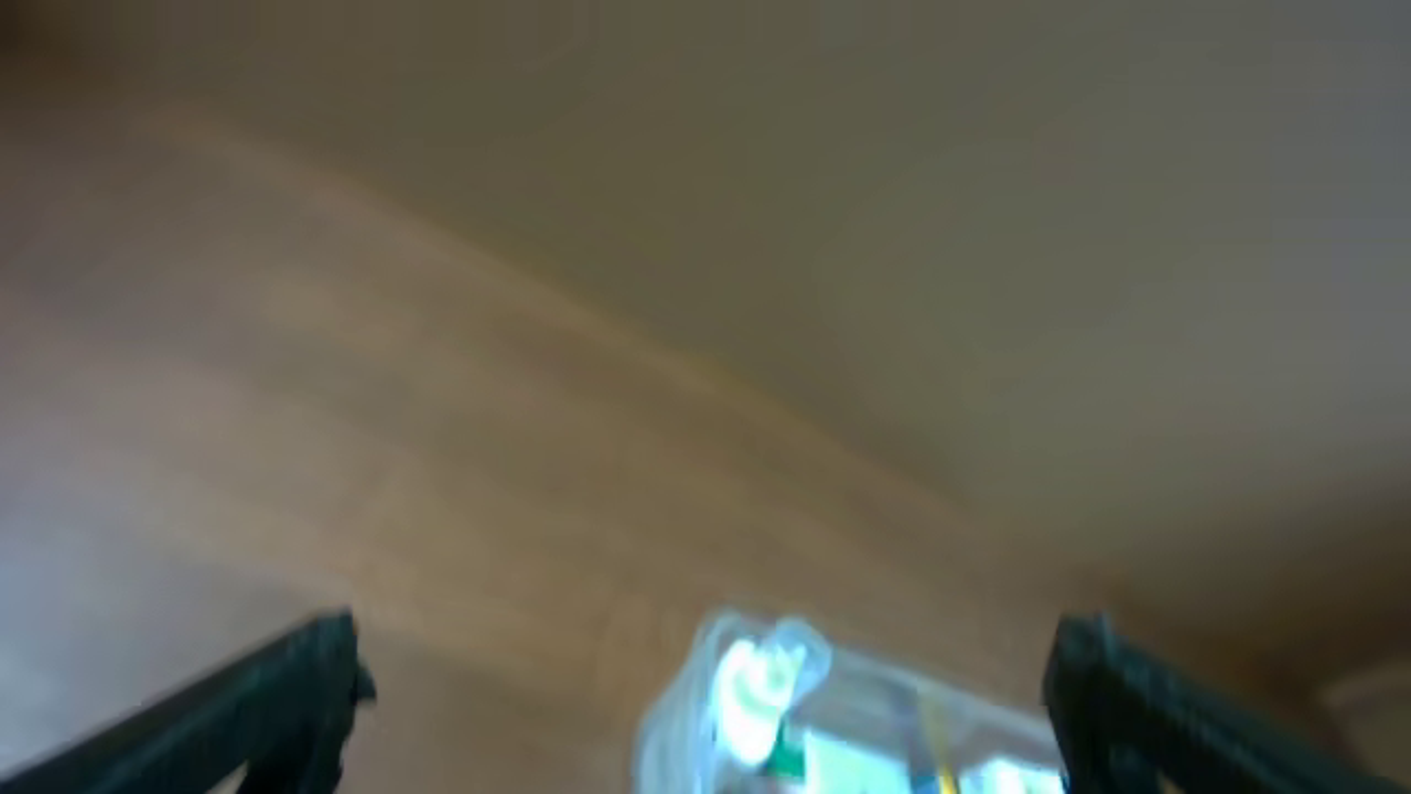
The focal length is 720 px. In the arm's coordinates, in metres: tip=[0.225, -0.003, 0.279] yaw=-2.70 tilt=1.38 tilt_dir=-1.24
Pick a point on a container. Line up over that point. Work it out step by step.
Container: pixel (871, 717)
Spot straight below the gripper: below the picture
Error right in the picture ≈ 0.245 m
Error up in the picture ≈ 0.157 m
Picture right, in the arm's axes = (cos(yaw), sin(yaw)) = (cos(-2.70), sin(-2.70)) = (-0.904, -0.427)
Picture up, in the arm's axes = (-sin(yaw), cos(yaw)) = (0.427, -0.904)
Move = error right × picture right + error up × picture up = 0.245 × (-0.904, -0.427) + 0.157 × (0.427, -0.904) = (-0.154, -0.247) m
Target = tip + move = (0.225, -0.003) + (-0.154, -0.247) = (0.071, -0.250) m
Distance to move = √((-0.154)² + (-0.247)²) = 0.291 m
Lined up already (within 0.02 m)? 0.291 ≥ 0.02, so no
